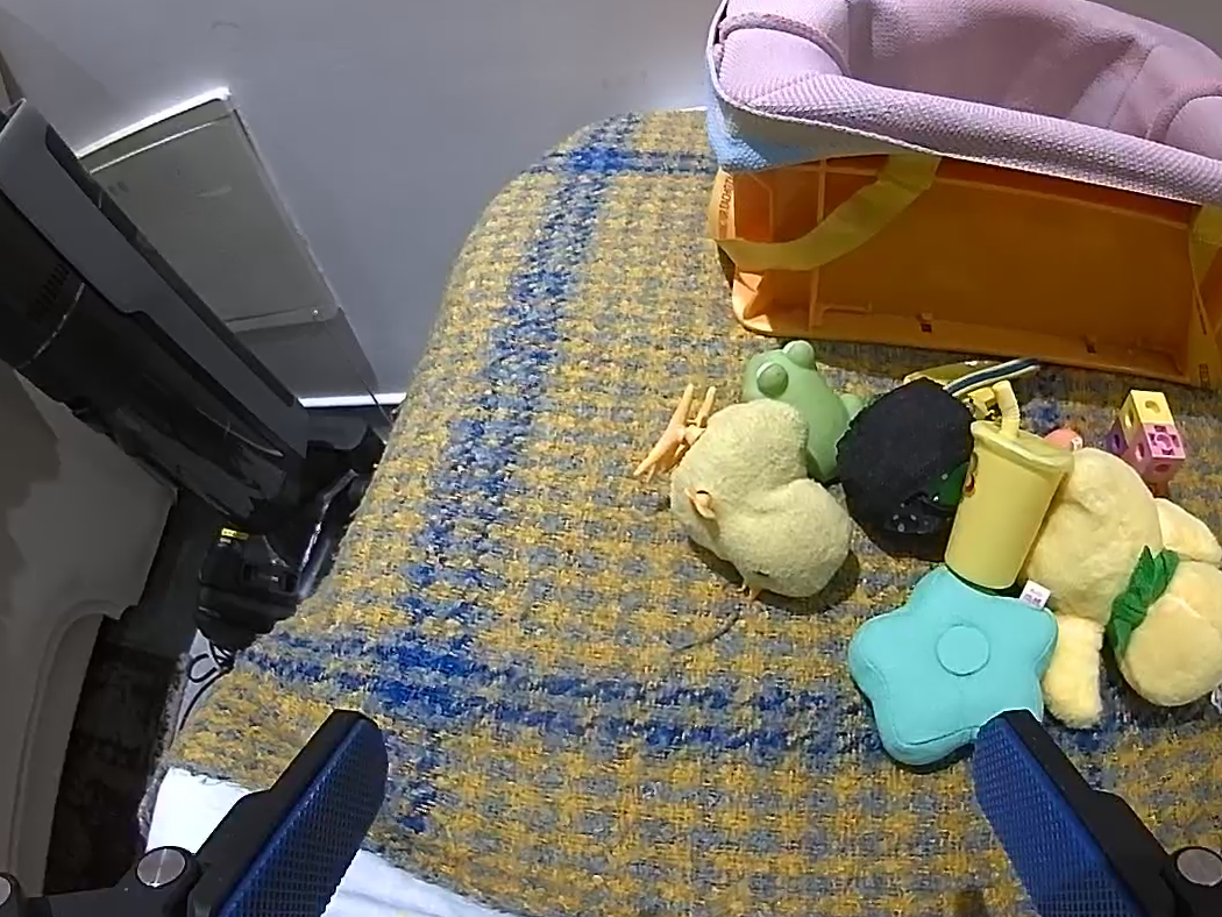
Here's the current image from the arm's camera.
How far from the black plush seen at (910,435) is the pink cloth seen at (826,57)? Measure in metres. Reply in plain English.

Close to 0.17 m.

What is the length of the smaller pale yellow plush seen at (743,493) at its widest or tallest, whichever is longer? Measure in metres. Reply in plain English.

Maybe 0.08 m.

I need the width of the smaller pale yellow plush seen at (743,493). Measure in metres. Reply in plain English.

Around 0.05 m across.

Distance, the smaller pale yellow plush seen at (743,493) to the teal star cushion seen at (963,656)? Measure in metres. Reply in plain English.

About 0.10 m apart.

